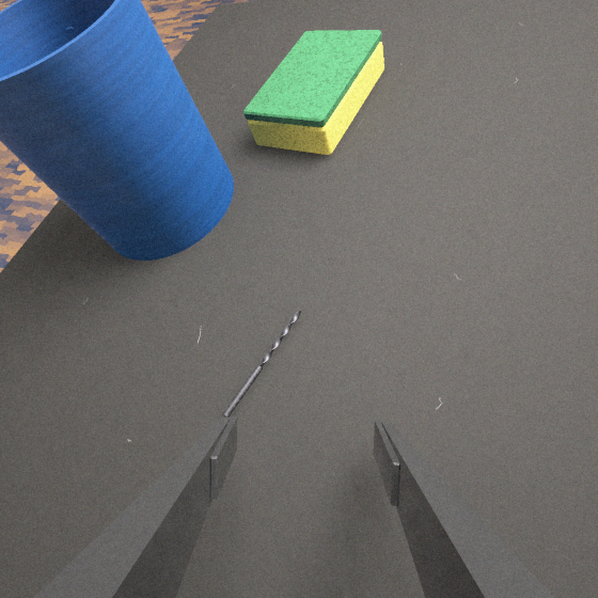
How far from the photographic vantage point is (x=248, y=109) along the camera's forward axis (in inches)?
9.86

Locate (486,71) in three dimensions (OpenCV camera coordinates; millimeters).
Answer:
(117, -142, 251)

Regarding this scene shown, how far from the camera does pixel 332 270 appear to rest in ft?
0.669

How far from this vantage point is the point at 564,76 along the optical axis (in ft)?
0.757

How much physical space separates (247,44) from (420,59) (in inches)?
6.31

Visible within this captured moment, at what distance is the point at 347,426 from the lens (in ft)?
0.534

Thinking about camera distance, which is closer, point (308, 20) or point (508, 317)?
point (508, 317)

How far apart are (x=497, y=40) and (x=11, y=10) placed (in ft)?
0.921

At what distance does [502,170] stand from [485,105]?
0.179 ft

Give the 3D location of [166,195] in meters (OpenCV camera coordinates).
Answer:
(-0.069, -0.054, 0.210)

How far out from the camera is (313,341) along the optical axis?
186mm

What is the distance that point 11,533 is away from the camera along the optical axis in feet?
0.581

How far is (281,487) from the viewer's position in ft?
0.516

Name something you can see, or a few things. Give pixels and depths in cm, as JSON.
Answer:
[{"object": "sponge", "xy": [316, 90], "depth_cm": 24.2}, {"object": "mug", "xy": [110, 124], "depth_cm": 17.4}]

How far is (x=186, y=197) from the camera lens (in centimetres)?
21.8

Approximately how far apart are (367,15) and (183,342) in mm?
298

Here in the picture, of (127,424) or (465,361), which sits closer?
(465,361)
